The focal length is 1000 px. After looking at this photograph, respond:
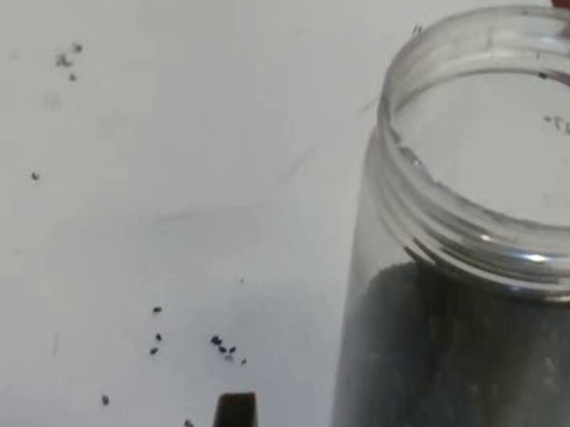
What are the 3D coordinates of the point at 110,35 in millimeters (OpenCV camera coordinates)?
(-82, -84, 482)

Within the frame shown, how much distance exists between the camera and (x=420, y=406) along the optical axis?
0.726ft

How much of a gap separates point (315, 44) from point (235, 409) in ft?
1.101

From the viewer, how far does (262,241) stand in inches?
15.83

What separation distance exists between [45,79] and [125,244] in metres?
0.106

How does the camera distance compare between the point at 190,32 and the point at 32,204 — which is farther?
the point at 190,32

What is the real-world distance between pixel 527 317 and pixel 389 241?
3.0 centimetres

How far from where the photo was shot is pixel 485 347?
0.198m

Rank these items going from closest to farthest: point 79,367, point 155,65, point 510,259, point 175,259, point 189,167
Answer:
point 510,259 → point 79,367 → point 175,259 → point 189,167 → point 155,65

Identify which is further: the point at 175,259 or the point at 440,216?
the point at 175,259

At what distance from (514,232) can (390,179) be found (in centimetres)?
2.5

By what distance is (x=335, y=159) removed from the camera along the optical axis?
0.432 m

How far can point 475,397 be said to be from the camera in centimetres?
21.2

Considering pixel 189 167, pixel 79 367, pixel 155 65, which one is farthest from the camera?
pixel 155 65

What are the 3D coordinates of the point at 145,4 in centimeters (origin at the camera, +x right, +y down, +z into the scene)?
(-6.8, -10.2, 49.9)

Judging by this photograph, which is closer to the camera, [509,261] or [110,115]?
[509,261]

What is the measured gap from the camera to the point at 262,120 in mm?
447

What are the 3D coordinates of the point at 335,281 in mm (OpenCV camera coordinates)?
(20, 26, 390)

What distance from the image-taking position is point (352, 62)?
1.557ft

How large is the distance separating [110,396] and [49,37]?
0.200m

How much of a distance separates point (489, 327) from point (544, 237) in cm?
2.6

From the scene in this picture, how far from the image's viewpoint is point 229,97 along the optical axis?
45.7cm

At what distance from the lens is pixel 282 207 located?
1.359 feet
